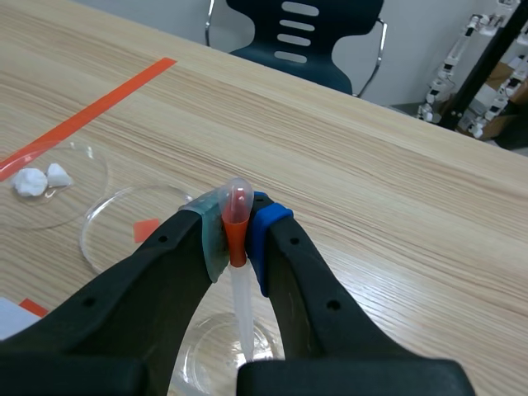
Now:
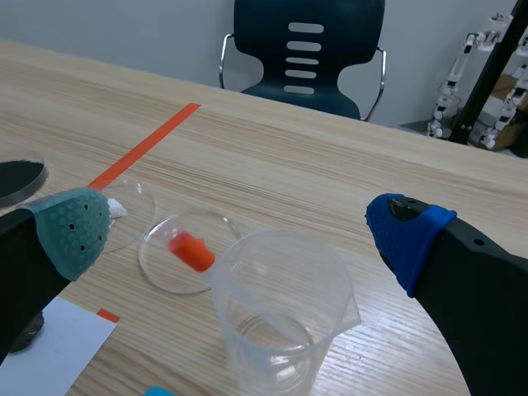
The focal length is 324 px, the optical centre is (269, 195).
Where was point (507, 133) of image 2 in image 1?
[496, 123]
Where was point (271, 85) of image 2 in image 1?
[261, 49]
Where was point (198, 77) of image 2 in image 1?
[183, 31]
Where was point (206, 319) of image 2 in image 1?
hidden
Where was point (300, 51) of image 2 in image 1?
[296, 14]
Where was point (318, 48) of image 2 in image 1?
[316, 13]
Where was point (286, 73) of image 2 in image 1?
[279, 37]
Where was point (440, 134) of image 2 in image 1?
[430, 118]
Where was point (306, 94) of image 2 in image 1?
[298, 62]
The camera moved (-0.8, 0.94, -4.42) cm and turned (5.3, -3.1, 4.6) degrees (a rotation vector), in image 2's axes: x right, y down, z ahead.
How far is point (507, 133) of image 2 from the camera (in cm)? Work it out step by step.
Match in image 1: (496, 123)
Lens distortion: small
Without the rotation = (496, 123) rotated by (-5.3, 3.1, -4.6) degrees = (513, 133)
Parallax in x = 513 - 507 = 6 px, too small to triangulate
Estimated depth: about 171.7 cm
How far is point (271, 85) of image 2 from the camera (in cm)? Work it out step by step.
Match in image 1: (261, 49)
Lens distortion: small
Without the rotation = (261, 49) rotated by (-5.3, 3.1, -4.6) degrees = (268, 84)
Parallax in x = 268 - 271 = -3 px, too small to triangulate
Estimated depth: about 116.6 cm
